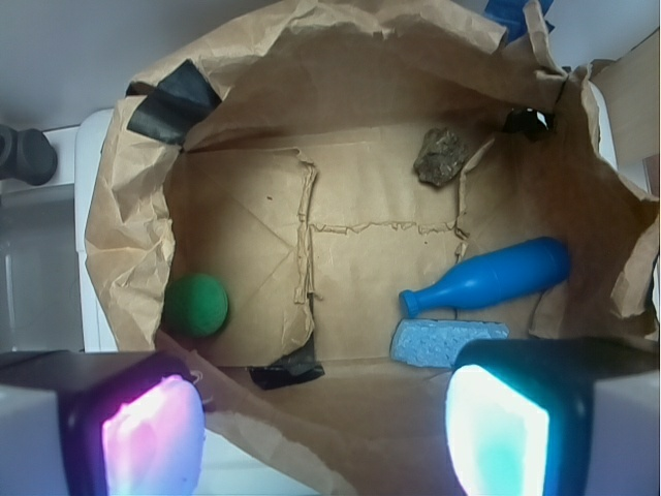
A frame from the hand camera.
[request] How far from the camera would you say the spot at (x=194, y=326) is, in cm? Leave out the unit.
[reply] 20.5
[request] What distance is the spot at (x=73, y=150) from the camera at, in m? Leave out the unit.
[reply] 0.263
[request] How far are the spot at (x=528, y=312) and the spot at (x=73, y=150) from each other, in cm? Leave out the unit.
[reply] 36.4
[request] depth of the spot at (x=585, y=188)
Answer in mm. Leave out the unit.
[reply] 178
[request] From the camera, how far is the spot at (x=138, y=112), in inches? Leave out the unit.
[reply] 5.3
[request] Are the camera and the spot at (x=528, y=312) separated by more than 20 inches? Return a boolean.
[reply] false
